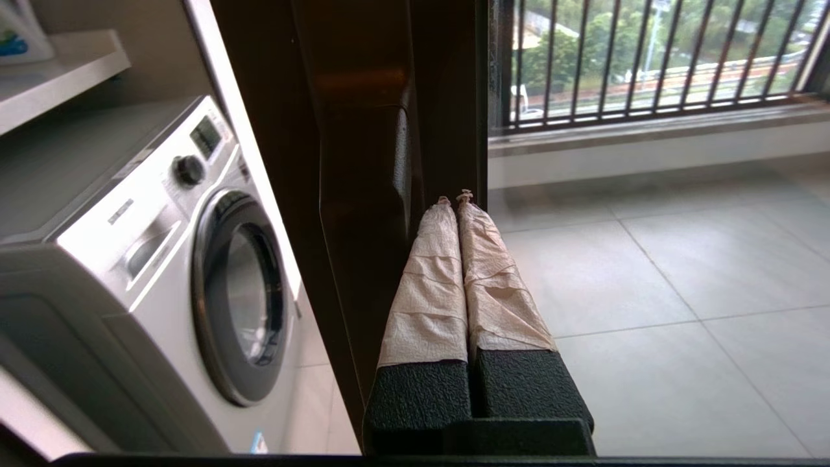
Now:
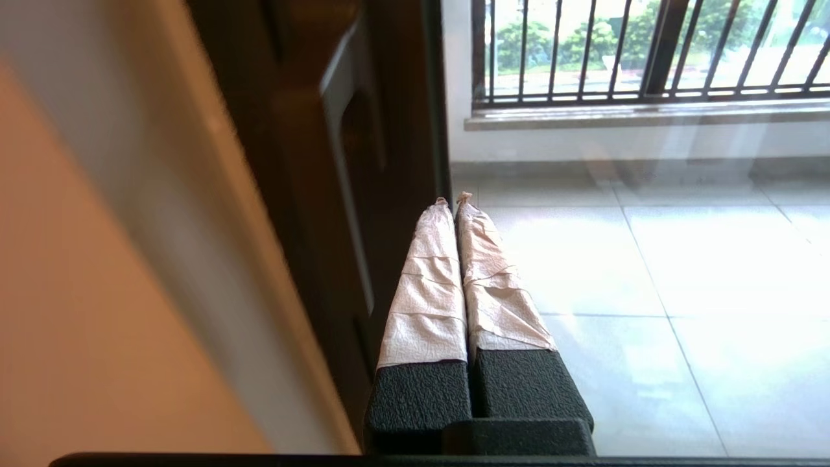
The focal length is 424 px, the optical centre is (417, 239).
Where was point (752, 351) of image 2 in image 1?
[590, 368]
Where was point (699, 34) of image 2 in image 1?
[530, 69]
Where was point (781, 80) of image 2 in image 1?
[607, 109]
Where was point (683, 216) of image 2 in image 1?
[536, 240]
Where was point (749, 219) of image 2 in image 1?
[593, 238]
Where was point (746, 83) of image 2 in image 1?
[579, 112]
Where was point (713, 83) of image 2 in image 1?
[551, 113]
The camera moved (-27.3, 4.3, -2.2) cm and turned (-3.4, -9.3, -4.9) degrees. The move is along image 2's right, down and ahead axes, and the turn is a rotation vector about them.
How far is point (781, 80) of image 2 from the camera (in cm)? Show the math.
In image 1: (607, 109)
Lens distortion: small
Corrected for the turn = (607, 109) rotated by (3.4, 9.3, 4.9) degrees = (715, 89)
Disparity in x = 715 - 781 = -66 px
Pixels from centre = 715 - 417 = 298 px
Depth = (focal length × move right - pixels from centre × move ahead) / disparity = (424 × (-27.3) - 298 × (-2.2)) / (-66) = (-11575.2 - (-655.6)) / (-66) = -10919.6 / (-66) = 165.4 cm
